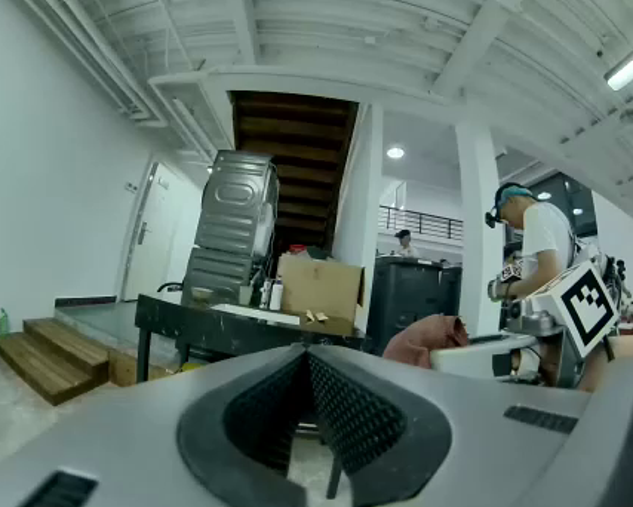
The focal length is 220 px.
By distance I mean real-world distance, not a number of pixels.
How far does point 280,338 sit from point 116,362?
1.453 metres

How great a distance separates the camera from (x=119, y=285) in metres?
2.304

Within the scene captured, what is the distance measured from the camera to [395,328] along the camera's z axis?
5.591 feet

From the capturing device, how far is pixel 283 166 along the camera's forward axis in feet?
8.520

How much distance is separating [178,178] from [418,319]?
3.895m

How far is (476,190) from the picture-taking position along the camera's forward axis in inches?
61.72

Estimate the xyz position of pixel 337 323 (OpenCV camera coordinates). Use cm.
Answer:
(11.0, 37.0, 115.2)

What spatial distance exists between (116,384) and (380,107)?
3.207m

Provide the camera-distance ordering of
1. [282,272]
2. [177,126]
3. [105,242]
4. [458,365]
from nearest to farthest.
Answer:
[458,365] < [282,272] < [105,242] < [177,126]

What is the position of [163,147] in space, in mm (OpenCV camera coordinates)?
(-2259, -1566, 2689)

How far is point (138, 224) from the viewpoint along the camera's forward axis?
8.169 feet

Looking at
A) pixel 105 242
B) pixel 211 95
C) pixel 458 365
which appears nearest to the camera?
pixel 458 365

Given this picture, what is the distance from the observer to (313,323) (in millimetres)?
1045

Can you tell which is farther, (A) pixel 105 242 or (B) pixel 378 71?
(A) pixel 105 242

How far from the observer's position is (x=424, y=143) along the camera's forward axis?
97.25 inches

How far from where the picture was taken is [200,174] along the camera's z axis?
3724mm

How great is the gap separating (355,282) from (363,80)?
165.5 cm

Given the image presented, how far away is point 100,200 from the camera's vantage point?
1.800 m

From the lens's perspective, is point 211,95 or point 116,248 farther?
point 116,248

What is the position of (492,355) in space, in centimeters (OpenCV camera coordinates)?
(15.2, 8.9, 15.9)

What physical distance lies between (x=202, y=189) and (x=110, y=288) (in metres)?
2.618

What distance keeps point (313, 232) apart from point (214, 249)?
79.10 inches
